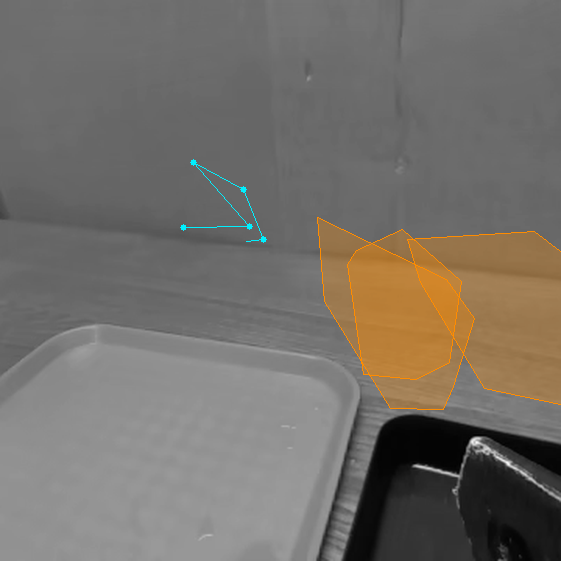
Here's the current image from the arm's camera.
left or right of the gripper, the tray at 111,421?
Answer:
left
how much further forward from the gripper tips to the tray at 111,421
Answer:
approximately 240mm
